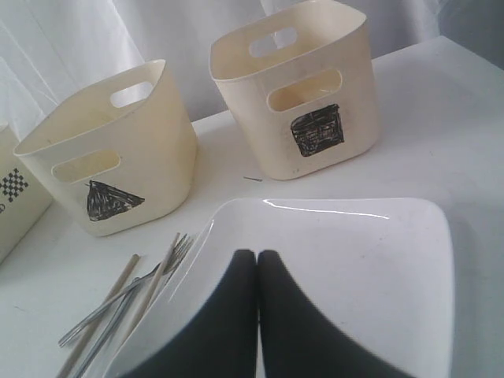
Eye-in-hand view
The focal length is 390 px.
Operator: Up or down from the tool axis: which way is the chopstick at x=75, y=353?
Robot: Down.
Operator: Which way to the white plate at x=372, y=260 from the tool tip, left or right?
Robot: Right.
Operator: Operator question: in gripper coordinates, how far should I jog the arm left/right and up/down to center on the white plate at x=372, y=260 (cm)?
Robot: Right 10 cm, down 11 cm.
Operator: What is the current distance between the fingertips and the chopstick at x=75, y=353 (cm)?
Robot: Around 32 cm.
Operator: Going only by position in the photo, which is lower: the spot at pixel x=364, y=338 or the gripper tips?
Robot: The spot at pixel x=364, y=338.
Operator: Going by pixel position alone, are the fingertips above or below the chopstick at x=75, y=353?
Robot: Above.
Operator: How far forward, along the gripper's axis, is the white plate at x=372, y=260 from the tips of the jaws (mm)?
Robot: Around 176 mm.
